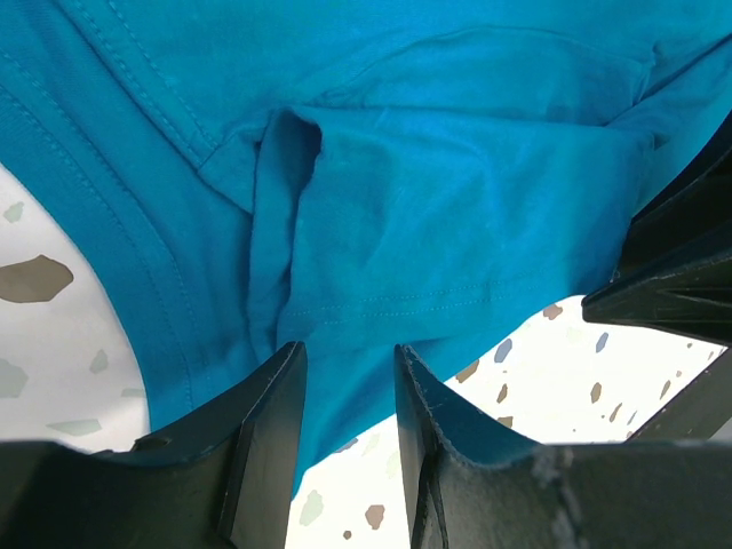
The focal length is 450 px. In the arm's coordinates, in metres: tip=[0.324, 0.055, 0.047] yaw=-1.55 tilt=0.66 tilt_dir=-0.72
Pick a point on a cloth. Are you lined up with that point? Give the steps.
Cloth: pixel (355, 177)
Where the gripper would land if lowered straight down: (318, 319)
Offset right in the image ≈ 0.014 m
Offset up in the image ≈ 0.053 m
Image right, in the arm's axes = (cos(yaw), sin(yaw)) = (cos(-1.55), sin(-1.55)) = (0.021, -1.000)
Image up, in the arm's axes = (-sin(yaw), cos(yaw)) = (1.000, 0.021)
Move = offset right × image right + offset up × image up = 0.014 × (0.021, -1.000) + 0.053 × (1.000, 0.021) = (0.053, -0.013) m
Goal = tip + move = (0.324, 0.055) + (0.053, -0.013) = (0.377, 0.042) m
Distance to move = √(0.053² + (-0.013)²) = 0.055 m
Lined up (within 0.02 m)? 0.055 ≥ 0.02, so no
